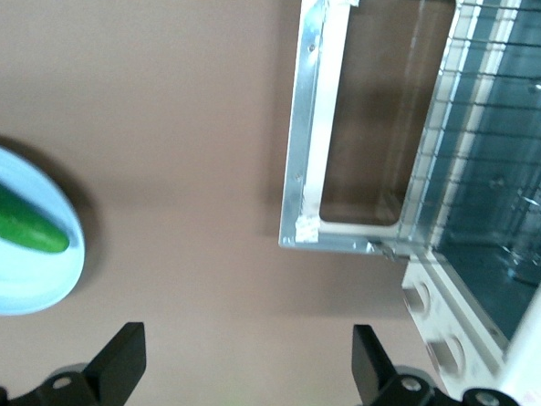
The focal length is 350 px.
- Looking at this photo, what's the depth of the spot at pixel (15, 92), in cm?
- 34.5 cm.
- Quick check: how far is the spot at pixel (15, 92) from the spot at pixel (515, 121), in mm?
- 487 mm.
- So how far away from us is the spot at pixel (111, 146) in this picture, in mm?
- 371 mm.
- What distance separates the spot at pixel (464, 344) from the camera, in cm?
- 29.1 cm.
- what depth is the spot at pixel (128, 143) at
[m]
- 0.371 m.
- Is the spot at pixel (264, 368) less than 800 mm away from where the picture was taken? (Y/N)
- Y.
